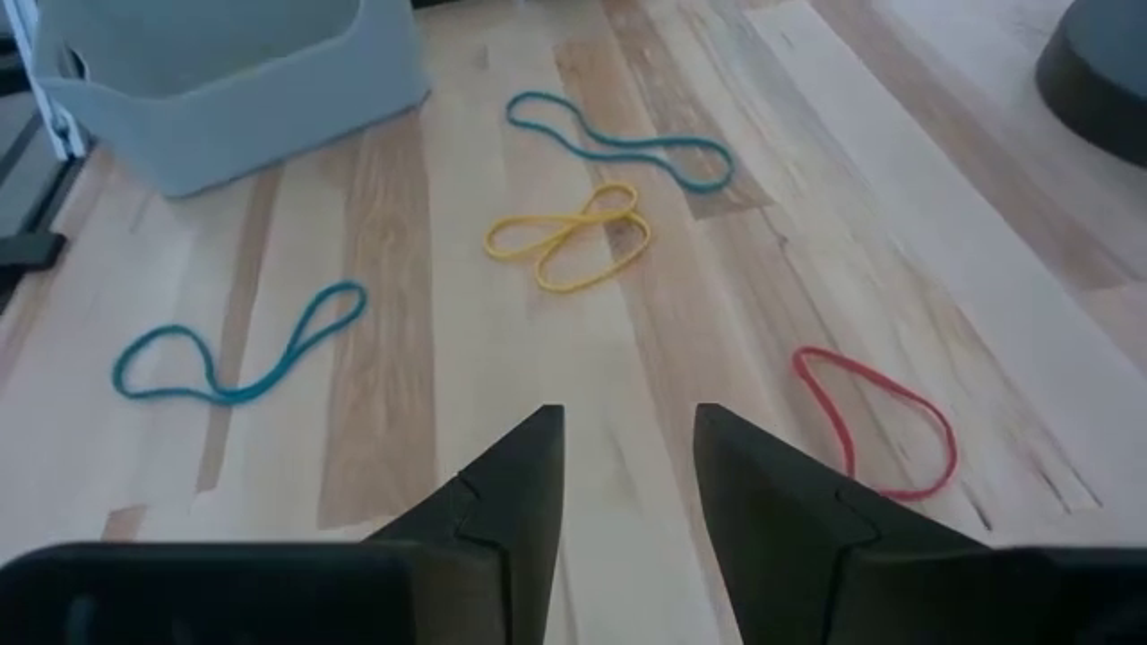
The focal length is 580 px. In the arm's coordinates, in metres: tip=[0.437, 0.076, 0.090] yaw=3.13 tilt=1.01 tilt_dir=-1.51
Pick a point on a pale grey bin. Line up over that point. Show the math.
Pale grey bin: pixel (172, 101)
Spot straight below the gripper: (643, 570)
Error right in the image ≈ -0.229 m
Error up in the image ≈ 0.221 m
Image right, in the arm's axes = (cos(yaw), sin(yaw)) = (cos(3.13), sin(3.13)) = (-1.000, 0.012)
Image up, in the arm's axes = (-sin(yaw), cos(yaw)) = (-0.012, -1.000)
Move = error right × image right + error up × image up = -0.229 × (-1.000, 0.012) + 0.221 × (-0.012, -1.000) = (0.226, -0.224) m
Target = tip + move = (0.437, 0.076) + (0.226, -0.224) = (0.663, -0.148) m
Length of the move = √(0.226² + (-0.224)²) = 0.318 m
Lined up to begin with (within 0.02 m)? 0.318 ≥ 0.02, so no
